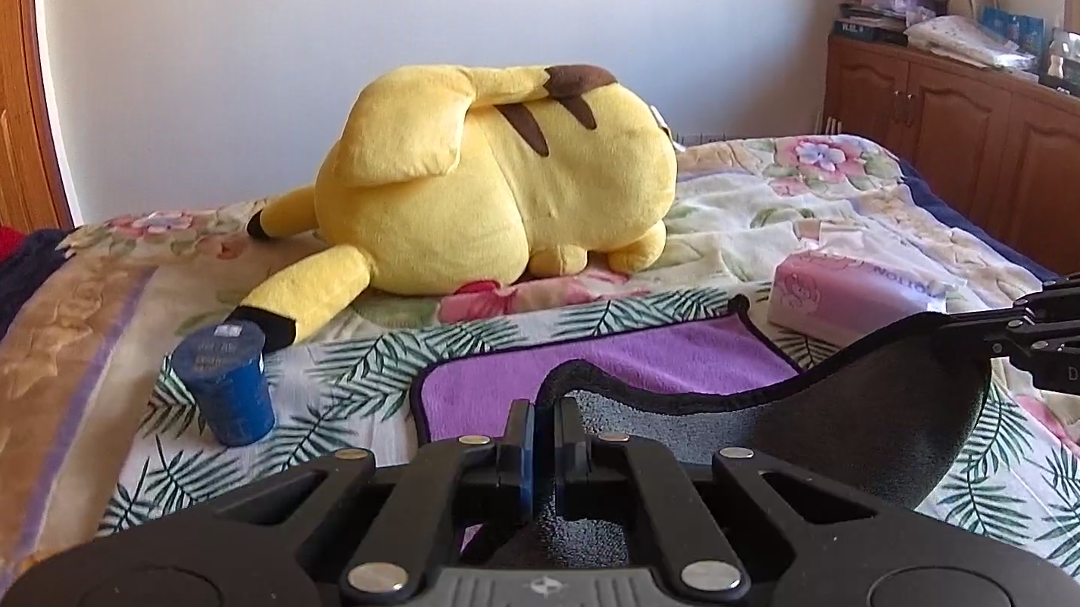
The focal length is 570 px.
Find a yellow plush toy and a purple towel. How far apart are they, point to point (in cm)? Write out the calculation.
Yellow plush toy: at (452, 178), depth ≈ 51.5 cm
Purple towel: at (722, 356), depth ≈ 42.1 cm
Gap in the image plane ≈ 27.1 cm
Depth gap = 51.5 − 42.1 = 9.4 cm
Distance = √(gap in the image plane² + depth gap²) = √(27.1² + 9.4²) = 28.7 cm
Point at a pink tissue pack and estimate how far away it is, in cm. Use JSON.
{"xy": [831, 298], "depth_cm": 42.4}
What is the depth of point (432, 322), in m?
0.51
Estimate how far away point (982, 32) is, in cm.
115.9
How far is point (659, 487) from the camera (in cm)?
8.3
